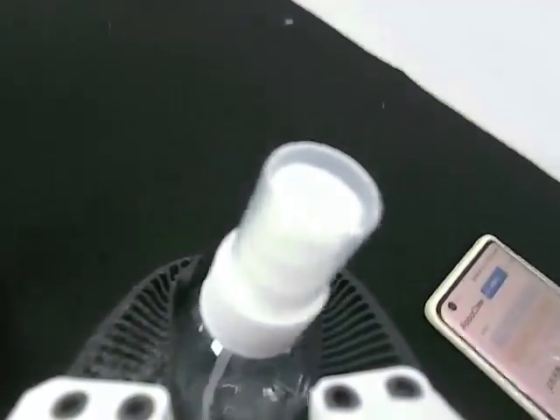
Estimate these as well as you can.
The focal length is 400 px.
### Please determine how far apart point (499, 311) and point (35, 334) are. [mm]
226

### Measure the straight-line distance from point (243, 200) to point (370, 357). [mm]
151

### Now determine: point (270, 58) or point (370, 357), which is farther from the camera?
point (270, 58)

